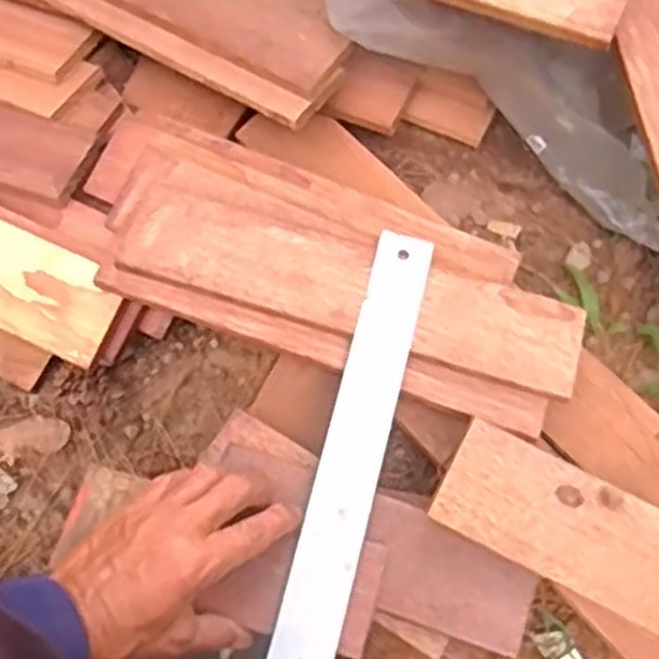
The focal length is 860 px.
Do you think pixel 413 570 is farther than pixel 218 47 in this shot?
No

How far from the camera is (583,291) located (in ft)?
2.062

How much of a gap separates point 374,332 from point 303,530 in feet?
0.423

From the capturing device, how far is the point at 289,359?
619 mm

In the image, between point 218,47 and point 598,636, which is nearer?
point 598,636

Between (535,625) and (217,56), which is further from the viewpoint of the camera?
(217,56)

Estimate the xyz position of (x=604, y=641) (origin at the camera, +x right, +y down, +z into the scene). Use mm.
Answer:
(175, 198, 546)

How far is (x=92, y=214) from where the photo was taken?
614 mm

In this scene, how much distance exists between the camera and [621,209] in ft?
2.026

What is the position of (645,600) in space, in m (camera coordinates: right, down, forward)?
(0.179, 0.153, 0.484)

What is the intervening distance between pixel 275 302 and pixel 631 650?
31.5cm

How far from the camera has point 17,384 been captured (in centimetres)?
61.1

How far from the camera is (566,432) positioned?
1.929 feet

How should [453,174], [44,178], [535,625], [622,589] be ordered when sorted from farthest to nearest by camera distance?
1. [453,174]
2. [44,178]
3. [535,625]
4. [622,589]

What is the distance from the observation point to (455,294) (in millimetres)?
558

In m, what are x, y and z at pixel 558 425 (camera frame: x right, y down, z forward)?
(0.158, 0.066, 0.588)

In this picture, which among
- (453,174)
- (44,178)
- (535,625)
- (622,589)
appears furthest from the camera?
(453,174)

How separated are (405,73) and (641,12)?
20.4 centimetres

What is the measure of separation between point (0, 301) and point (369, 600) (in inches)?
12.19

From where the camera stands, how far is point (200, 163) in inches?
24.12

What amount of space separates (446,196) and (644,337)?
18.4 cm

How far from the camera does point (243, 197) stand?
59.6 cm

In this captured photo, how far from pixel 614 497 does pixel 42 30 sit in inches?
21.08
